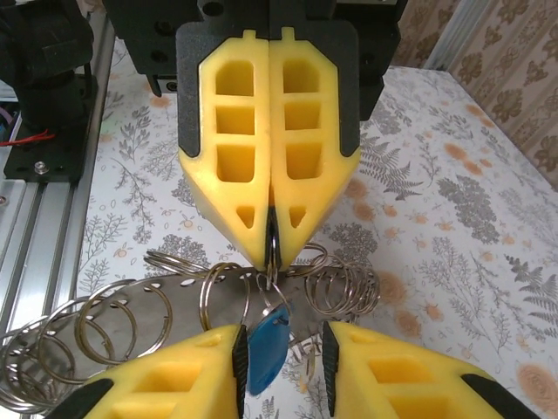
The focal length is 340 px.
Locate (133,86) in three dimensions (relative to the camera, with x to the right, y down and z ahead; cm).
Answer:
(-21.8, -18.1, 49.9)

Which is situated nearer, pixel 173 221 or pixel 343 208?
pixel 173 221

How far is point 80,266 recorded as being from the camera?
1.033 feet

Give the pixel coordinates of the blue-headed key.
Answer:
(268, 354)

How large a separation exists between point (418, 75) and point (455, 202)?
1.231 ft

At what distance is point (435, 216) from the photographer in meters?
0.464

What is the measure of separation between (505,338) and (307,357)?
23.0 cm

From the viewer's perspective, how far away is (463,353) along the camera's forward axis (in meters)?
0.343

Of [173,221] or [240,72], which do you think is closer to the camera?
[240,72]

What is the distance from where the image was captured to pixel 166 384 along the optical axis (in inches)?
2.81

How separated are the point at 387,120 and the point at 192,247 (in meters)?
0.412

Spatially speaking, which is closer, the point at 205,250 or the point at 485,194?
the point at 205,250

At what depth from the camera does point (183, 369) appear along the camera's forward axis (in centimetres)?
7.1

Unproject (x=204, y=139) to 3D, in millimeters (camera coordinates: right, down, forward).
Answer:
(-21, -19, 93)

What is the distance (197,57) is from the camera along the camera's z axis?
0.094m

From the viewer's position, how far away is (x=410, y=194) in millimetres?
481

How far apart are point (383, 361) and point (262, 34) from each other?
90 millimetres

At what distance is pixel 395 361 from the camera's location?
0.233 feet
